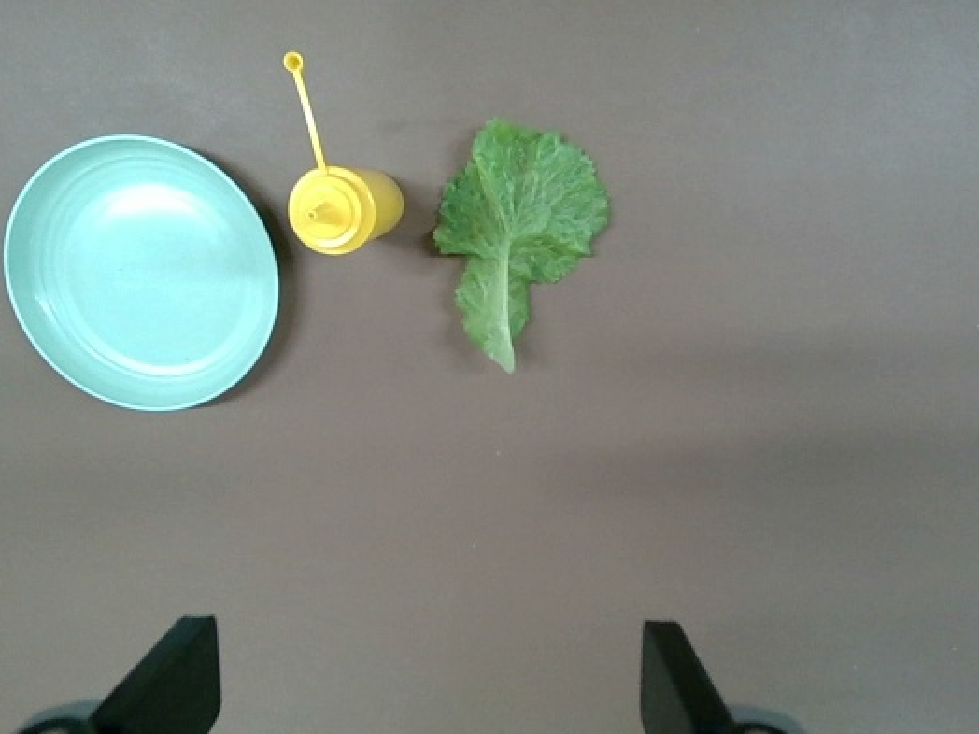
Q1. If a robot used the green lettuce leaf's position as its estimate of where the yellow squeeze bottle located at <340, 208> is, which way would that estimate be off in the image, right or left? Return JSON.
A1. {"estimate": "right"}

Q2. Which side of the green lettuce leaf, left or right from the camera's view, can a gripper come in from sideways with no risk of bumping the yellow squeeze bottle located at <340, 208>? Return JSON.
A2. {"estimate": "right"}

